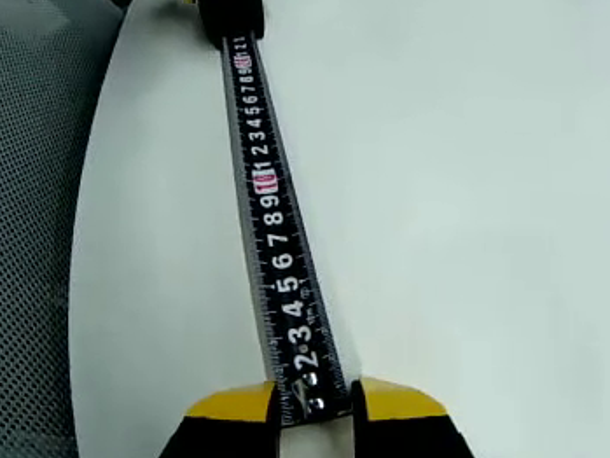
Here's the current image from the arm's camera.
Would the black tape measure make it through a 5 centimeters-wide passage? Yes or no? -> Yes
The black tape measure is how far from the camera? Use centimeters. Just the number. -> 13.1
